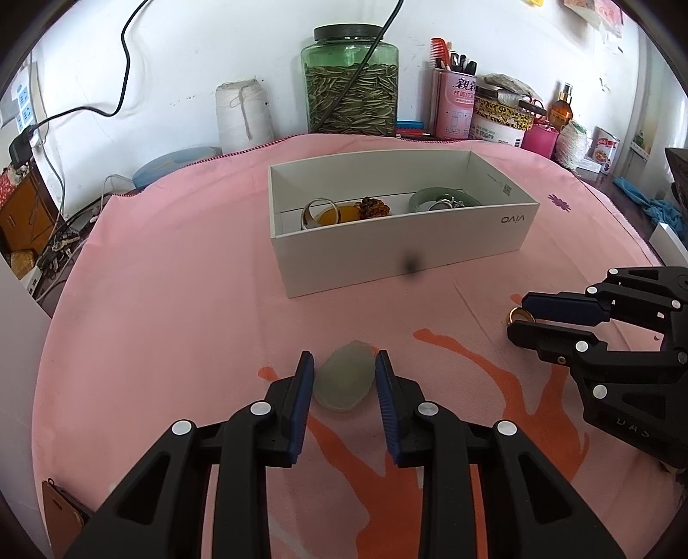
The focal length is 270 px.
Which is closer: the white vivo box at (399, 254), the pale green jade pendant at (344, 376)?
The pale green jade pendant.

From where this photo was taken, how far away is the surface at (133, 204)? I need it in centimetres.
23 centimetres.

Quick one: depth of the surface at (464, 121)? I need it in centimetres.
30 centimetres.

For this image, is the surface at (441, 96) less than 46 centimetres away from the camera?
Yes.

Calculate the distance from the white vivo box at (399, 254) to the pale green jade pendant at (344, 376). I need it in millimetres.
76 millimetres.

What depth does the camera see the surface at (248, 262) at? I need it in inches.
7 inches.

